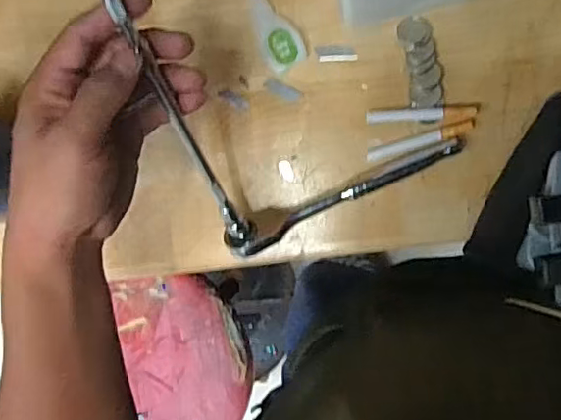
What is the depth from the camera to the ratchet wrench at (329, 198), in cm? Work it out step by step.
Opposite edges: (230, 249), (457, 136)
Actual size across the line of sight ~ 19.7 cm
Size in the image = sqrt((457 - 230)**2 + (249 - 136)**2) = 254 px
Focal length ~ 570 px
Depth = focal length * actual size / size in the image = 570 * 19.7 / 254 = 44.2 cm
